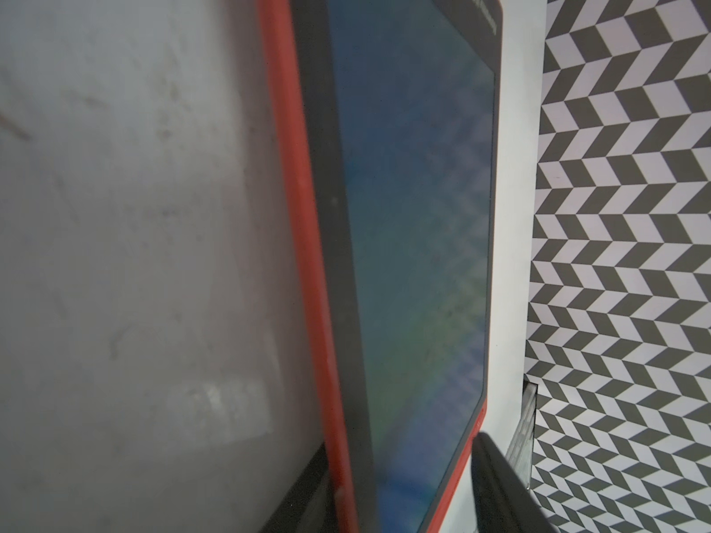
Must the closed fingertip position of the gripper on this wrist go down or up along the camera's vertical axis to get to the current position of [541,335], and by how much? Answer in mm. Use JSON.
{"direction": "down", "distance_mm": 35}

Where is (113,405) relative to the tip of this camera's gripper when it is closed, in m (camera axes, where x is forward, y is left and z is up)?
(-0.041, 0.049, 0.034)

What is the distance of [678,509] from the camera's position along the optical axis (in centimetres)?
33.6

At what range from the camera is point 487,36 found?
0.118 metres

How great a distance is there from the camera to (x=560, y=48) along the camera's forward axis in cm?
29.3

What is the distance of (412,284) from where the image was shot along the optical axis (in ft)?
0.289

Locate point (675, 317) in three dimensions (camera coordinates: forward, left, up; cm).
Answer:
(28.7, -35.0, -5.1)

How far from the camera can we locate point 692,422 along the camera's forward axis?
0.991 feet

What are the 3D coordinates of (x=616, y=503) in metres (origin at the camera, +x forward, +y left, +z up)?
(0.387, -0.387, -0.330)

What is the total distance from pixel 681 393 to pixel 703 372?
0.035 meters

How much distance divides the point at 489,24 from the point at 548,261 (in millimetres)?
314

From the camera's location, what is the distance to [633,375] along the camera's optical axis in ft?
1.081

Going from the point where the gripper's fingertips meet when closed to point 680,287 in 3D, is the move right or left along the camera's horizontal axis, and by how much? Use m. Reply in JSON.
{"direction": "right", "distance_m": 0.332}

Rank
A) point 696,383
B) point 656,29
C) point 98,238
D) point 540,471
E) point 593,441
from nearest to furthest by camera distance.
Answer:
point 98,238
point 656,29
point 696,383
point 593,441
point 540,471

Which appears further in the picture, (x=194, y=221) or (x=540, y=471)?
(x=540, y=471)

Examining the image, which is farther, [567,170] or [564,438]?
[564,438]

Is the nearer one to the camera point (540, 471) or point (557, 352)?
point (557, 352)

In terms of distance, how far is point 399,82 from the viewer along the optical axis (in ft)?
0.239

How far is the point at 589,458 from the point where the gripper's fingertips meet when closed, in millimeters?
498

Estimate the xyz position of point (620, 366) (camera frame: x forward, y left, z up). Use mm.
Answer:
(336, -332, -117)

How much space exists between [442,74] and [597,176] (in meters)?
0.319

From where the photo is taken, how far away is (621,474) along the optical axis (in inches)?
14.58

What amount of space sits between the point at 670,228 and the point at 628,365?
0.536ft

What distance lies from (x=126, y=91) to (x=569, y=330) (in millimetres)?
457

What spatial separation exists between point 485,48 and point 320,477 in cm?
15.0

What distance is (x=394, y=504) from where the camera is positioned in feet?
0.316

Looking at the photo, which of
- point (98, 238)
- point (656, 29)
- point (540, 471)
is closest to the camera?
point (98, 238)
